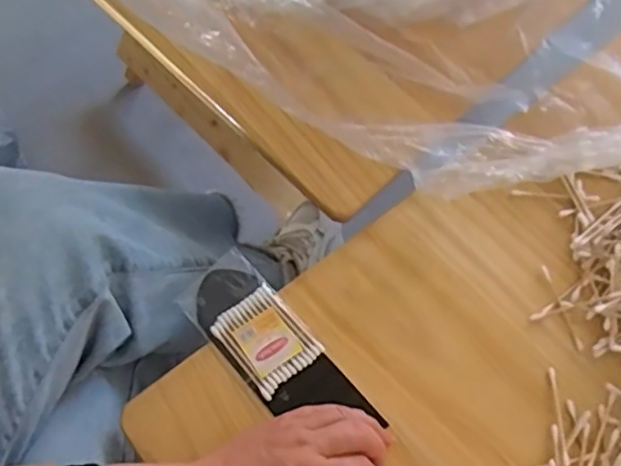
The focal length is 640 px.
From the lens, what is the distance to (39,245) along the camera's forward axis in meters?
0.431

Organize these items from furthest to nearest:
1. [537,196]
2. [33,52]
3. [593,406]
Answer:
1. [33,52]
2. [537,196]
3. [593,406]

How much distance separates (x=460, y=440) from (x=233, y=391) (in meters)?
0.169

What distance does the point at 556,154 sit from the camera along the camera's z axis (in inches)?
17.03

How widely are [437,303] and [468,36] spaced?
0.822 feet

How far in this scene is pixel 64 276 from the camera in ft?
1.444

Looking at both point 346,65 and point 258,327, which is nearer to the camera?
point 258,327

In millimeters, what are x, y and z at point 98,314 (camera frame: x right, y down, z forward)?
(-151, 59, 453)

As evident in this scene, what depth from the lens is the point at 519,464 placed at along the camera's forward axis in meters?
0.464

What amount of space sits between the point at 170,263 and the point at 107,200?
7.3 cm

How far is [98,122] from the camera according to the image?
3.693 ft

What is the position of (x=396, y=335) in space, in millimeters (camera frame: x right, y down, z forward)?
(67, 80, 503)

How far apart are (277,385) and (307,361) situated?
29 mm

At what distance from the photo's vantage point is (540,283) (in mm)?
516

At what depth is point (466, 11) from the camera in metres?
0.590

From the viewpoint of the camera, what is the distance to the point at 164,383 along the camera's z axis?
47.7cm

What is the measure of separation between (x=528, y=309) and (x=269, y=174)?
56.9cm

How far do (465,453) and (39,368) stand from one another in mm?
304

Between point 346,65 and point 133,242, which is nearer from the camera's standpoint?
point 133,242

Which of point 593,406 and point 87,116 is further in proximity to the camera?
point 87,116

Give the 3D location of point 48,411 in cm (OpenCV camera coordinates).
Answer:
(-18.3, 12.5, 44.3)

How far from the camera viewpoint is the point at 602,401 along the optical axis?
47.9 cm

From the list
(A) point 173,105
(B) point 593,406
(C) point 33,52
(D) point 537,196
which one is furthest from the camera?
(C) point 33,52
